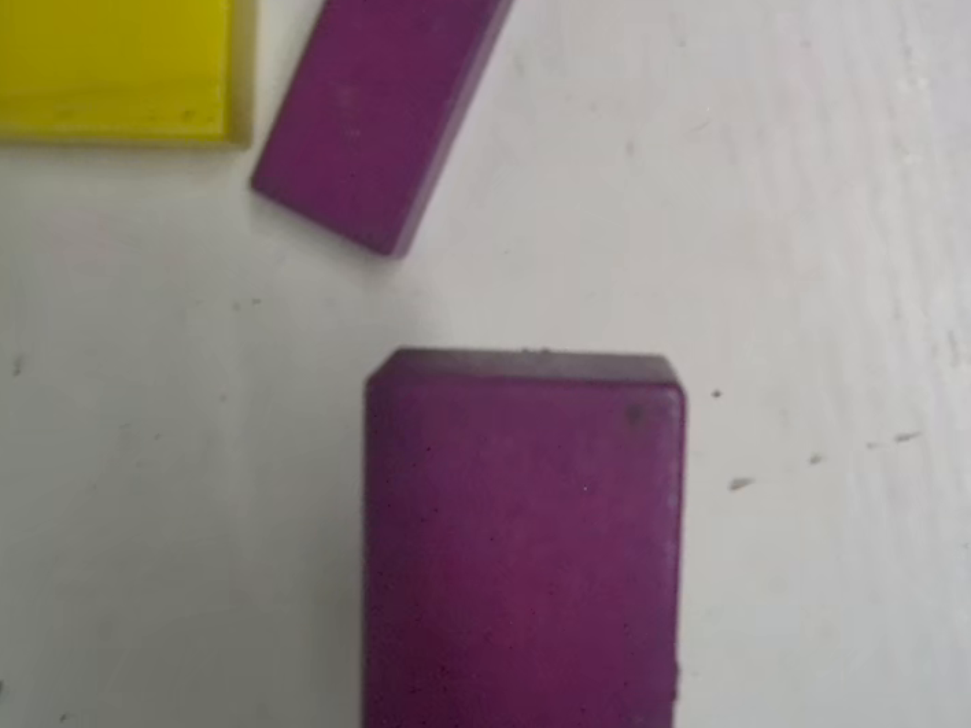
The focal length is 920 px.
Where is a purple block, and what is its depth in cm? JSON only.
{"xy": [523, 454], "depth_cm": 8.2}
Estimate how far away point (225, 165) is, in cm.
17.8
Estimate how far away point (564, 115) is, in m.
0.17
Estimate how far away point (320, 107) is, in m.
0.16
